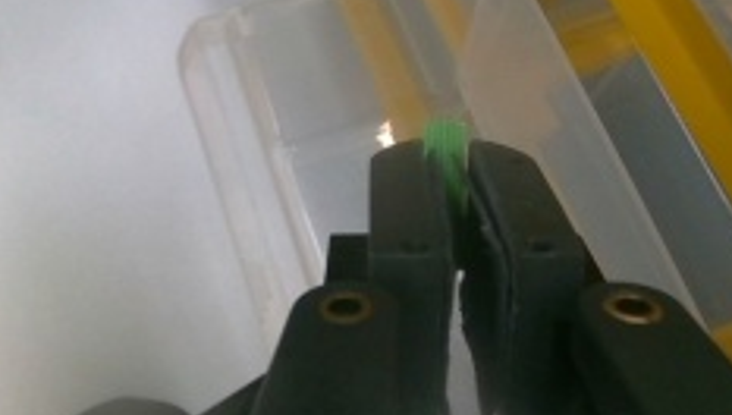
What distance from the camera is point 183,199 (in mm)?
338

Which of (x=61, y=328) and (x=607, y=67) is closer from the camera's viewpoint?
(x=607, y=67)

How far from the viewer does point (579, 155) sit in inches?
6.06

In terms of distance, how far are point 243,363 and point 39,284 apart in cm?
10.2

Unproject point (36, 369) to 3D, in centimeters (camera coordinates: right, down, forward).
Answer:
(-14.6, 7.1, 31.3)

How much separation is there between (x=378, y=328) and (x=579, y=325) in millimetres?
21

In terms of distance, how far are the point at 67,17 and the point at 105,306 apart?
15.9 cm

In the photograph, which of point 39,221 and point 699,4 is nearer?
point 699,4

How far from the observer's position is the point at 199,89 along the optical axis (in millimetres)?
144

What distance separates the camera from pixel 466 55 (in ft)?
0.644

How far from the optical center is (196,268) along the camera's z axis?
32.9cm

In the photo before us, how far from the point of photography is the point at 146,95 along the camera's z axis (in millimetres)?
354

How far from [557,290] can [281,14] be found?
9.7cm

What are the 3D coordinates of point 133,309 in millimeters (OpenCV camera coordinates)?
(-107, 47, 322)

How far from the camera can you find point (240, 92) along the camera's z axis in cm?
14.1

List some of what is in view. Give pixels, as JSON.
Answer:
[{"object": "open clear drawer", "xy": [350, 95]}]

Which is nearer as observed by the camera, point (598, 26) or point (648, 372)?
point (648, 372)

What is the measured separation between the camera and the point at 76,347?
31.7 cm
